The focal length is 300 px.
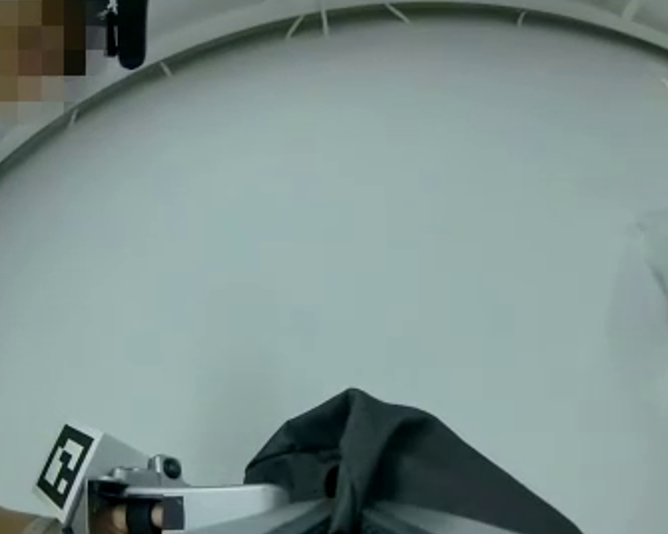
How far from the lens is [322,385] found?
2.152ft

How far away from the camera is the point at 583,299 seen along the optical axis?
68.6 centimetres

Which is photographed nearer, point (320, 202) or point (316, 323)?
point (316, 323)

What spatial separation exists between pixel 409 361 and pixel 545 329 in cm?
38.0

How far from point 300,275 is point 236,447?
45.4cm

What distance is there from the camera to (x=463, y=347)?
665mm

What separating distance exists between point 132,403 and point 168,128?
1008 millimetres

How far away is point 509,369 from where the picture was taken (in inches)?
24.91

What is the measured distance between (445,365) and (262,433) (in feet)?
1.531

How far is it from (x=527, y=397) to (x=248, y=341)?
2.331ft

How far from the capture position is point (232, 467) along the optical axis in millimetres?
592

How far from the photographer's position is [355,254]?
0.787m

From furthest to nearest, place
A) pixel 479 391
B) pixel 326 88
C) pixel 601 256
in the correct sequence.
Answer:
pixel 326 88 > pixel 601 256 > pixel 479 391

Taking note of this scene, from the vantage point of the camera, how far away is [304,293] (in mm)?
753

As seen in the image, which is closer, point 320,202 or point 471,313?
point 471,313

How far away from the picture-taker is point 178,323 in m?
0.752

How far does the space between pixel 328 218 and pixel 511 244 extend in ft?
1.684

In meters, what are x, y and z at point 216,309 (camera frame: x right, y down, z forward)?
(-0.308, 0.104, 0.758)

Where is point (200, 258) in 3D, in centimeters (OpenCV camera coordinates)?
(-37.6, -3.4, 83.0)

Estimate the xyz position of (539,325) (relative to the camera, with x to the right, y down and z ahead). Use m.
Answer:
(0.532, 0.131, 0.670)

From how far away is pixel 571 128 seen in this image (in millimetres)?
967

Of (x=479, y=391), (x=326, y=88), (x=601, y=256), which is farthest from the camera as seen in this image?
(x=326, y=88)

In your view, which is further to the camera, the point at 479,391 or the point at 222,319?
the point at 222,319
